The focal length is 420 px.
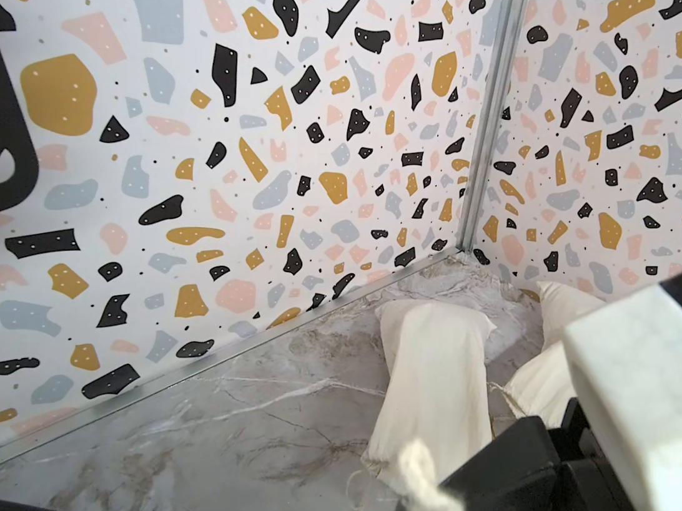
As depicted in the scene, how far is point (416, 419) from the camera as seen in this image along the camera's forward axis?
43.7 centimetres

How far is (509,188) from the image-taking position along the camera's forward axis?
2.582 feet

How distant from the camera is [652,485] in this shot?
0.051 metres

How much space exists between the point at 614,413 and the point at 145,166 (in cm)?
51.7

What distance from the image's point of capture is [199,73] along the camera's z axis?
19.30 inches

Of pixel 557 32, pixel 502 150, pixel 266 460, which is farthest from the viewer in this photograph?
pixel 502 150

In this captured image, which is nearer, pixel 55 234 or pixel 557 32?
pixel 55 234

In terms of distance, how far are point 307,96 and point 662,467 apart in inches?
22.32

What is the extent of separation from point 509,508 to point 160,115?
48.1cm

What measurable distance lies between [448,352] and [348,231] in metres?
0.270

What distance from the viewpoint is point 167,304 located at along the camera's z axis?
586 millimetres

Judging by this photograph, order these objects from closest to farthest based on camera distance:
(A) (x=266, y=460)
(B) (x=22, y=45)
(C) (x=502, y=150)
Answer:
(B) (x=22, y=45) < (A) (x=266, y=460) < (C) (x=502, y=150)

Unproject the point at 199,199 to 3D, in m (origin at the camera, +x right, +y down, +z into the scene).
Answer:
(-0.159, -0.060, 0.549)

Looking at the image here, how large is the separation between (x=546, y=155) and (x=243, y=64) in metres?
0.510

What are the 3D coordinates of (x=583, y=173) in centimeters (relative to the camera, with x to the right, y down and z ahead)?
(41.5, -13.4, 65.8)

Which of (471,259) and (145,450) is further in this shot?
(471,259)

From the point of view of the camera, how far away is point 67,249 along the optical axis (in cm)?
49.7

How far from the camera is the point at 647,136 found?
1.837ft

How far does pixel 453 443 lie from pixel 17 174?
43.0 cm

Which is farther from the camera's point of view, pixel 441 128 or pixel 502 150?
pixel 502 150

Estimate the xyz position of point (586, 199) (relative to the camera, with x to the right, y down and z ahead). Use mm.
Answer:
(428, -93, 664)

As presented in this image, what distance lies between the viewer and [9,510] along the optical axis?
320 millimetres

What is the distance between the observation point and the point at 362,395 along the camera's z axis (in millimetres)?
570
